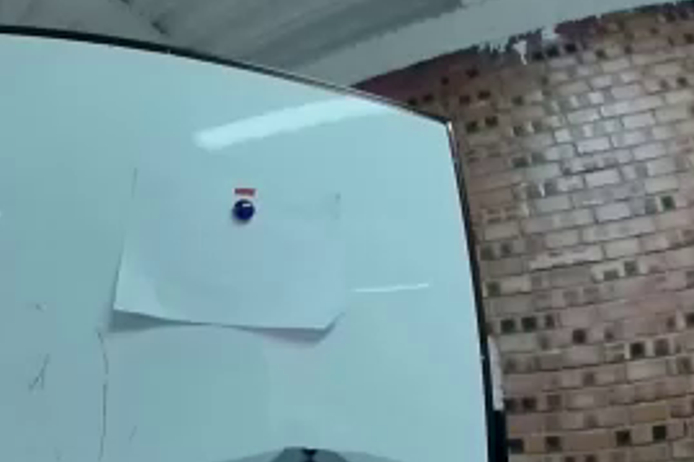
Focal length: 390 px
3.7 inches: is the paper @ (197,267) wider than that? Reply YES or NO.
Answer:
YES
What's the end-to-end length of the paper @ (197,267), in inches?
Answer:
11.3 inches
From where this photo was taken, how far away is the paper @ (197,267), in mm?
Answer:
476 millimetres
